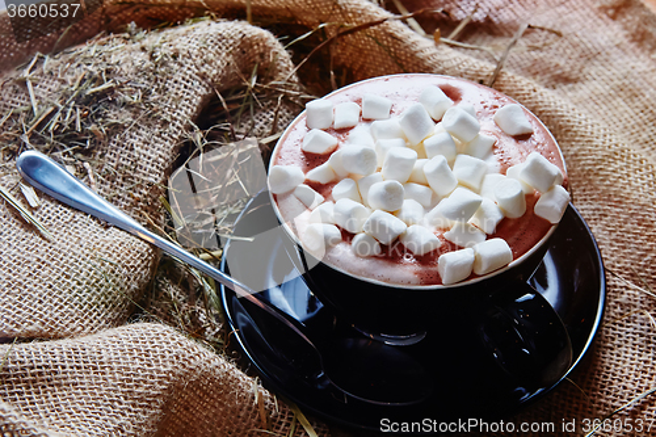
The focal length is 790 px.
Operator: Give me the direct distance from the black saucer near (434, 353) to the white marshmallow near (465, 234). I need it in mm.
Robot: 70 mm
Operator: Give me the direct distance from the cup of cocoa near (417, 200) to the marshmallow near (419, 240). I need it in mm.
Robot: 19 mm
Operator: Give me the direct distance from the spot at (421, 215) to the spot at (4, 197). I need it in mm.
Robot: 181 mm
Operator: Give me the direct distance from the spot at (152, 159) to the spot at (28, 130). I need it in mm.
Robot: 59 mm
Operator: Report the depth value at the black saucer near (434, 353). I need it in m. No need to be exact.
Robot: 0.32 m
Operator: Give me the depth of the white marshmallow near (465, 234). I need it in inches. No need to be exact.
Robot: 11 in
